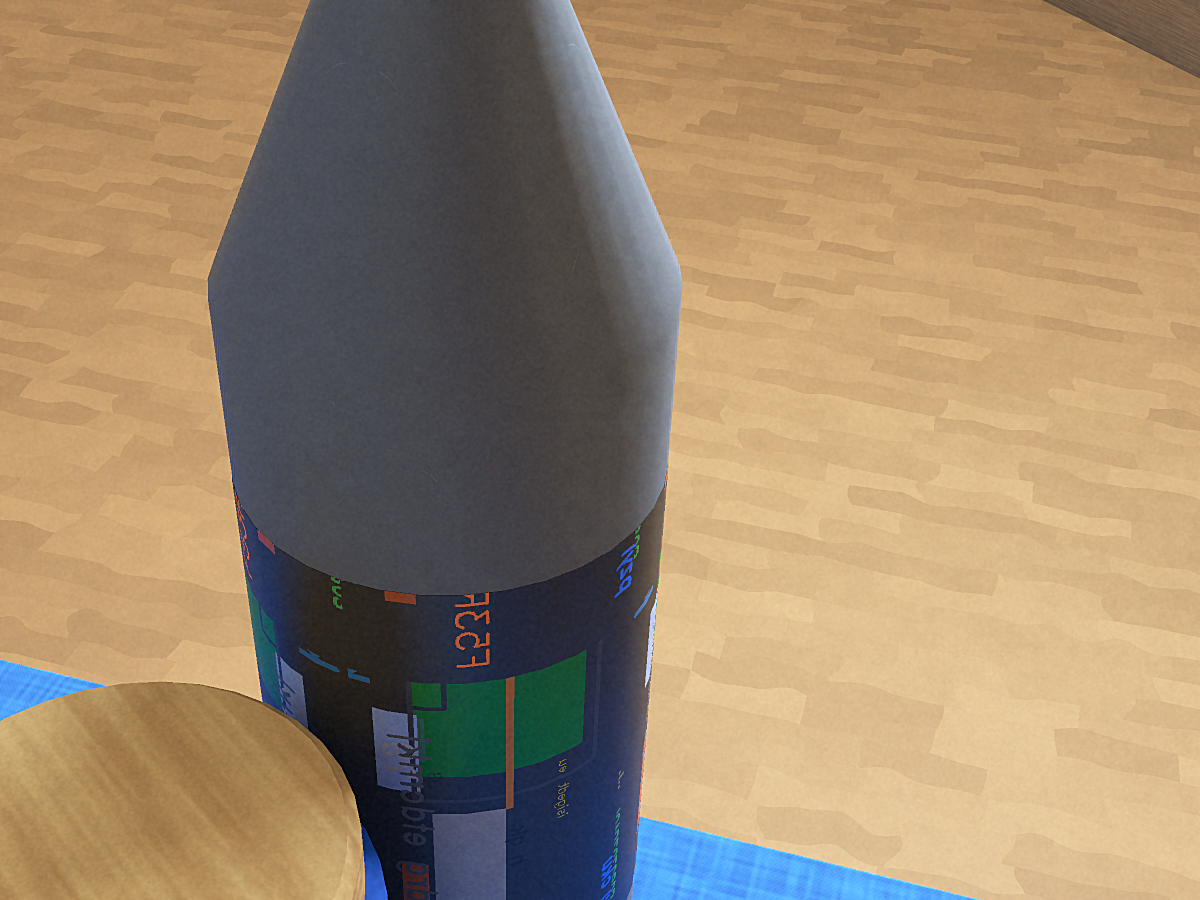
Measured from the camera, the closer of pixel (293, 846) and pixel (901, 27) is pixel (293, 846).
Of pixel (647, 829) and pixel (377, 748), the one with the larger depth is pixel (647, 829).
The picture puts pixel (407, 729) at a depth of 10.1 inches.
The camera sees pixel (633, 85) at a depth of 104.5 inches.
The segment joining pixel (293, 846) and pixel (901, 27) has a length of 113.5 inches.
Measured from the camera, pixel (793, 751) is 57.1 inches away.
The 3D distance between pixel (793, 751) and pixel (633, 85) comes to 59.9 inches.
Pixel (377, 748) lies at a distance from pixel (647, 829) of about 5.7 inches.
